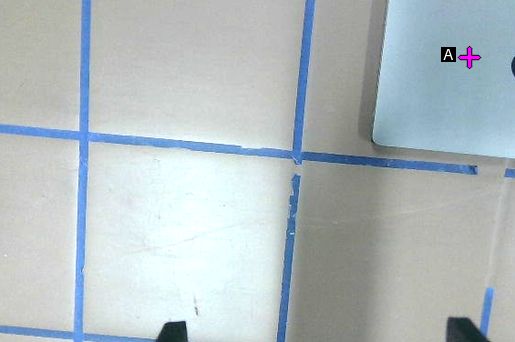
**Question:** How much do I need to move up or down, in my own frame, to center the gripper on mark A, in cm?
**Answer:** 15.2cm up.

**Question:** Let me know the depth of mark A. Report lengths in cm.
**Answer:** 45.3cm.

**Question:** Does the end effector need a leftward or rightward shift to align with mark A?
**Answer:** Right.

